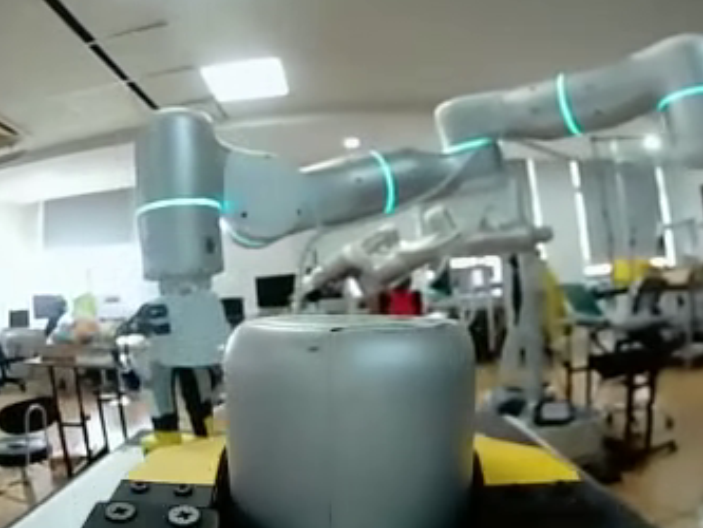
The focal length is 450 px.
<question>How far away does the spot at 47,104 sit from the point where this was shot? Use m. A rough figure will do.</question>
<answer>Close to 2.9 m.</answer>
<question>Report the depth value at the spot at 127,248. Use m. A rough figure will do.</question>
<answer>About 4.6 m from the camera.</answer>
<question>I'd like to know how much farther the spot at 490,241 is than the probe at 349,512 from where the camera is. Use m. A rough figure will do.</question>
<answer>About 1.9 m further away.</answer>
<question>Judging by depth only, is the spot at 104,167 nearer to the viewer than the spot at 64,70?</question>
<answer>No.</answer>
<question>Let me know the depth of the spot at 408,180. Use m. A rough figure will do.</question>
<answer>About 0.7 m from the camera.</answer>
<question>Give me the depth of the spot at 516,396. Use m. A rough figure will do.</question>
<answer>Estimated at 2.2 m.</answer>
